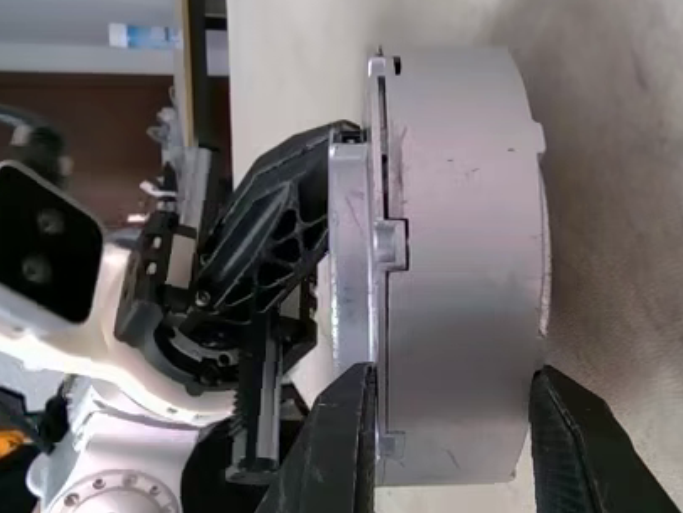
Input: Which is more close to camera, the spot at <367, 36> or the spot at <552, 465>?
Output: the spot at <552, 465>
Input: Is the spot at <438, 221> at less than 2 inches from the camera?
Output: no
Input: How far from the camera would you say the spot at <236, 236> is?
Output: 6.3 inches
